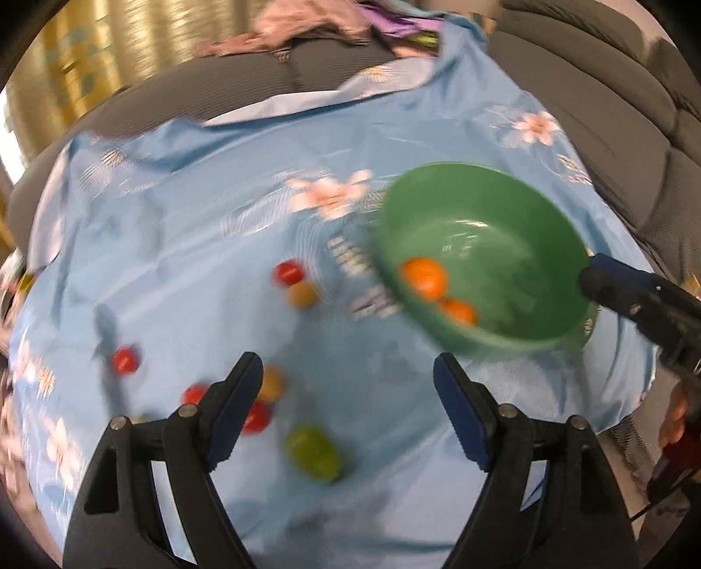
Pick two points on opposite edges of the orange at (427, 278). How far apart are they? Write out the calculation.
Physical size ≈ 4.1 cm
Edges: (410, 259), (443, 295)
Size in the image = √((443 - 410)² + (295 - 259)²) = 49 px
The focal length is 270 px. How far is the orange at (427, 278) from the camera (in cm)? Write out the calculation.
Distance = focal length · physical size / size in the image = 270 · 4.1 / 49 = 22.6 cm
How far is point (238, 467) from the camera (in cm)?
16.0
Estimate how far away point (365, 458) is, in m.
0.157
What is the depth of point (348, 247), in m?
0.240
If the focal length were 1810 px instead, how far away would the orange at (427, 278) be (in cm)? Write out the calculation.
Distance = focal length · physical size / size in the image = 1810 · 4.1 / 49 = 151.4 cm
